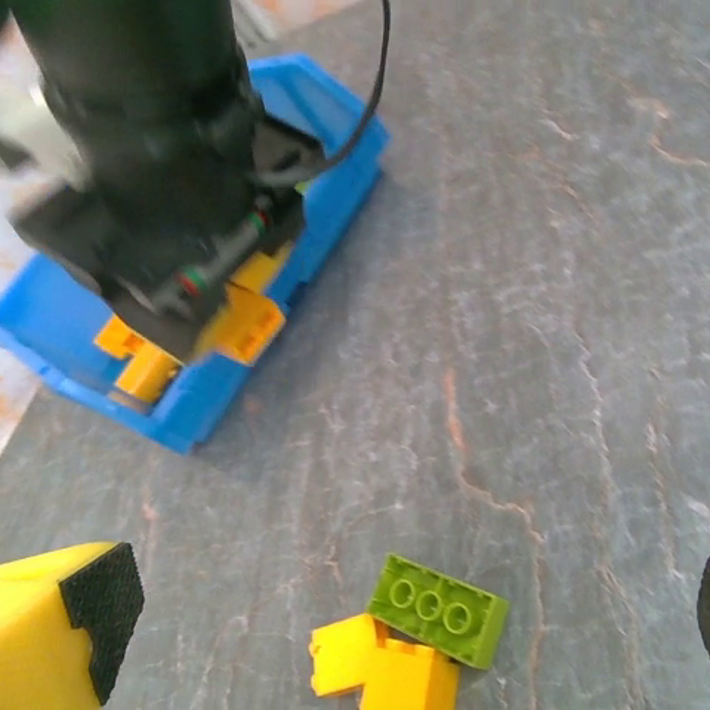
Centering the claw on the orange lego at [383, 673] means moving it 1.6cm to the left and 17.2cm down.
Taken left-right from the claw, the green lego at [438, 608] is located 0.9cm to the right.
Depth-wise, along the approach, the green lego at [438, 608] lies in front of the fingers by 12.8cm.
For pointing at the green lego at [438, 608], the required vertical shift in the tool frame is down.
